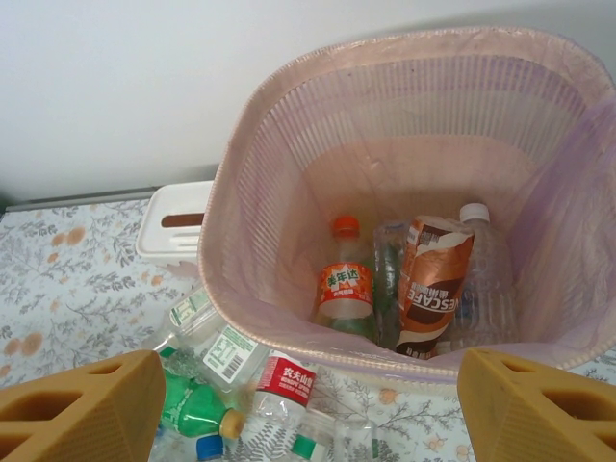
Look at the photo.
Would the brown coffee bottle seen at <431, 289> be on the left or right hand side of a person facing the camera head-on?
Left.
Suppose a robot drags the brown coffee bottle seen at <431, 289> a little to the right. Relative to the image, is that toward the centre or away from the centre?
Away from the centre.
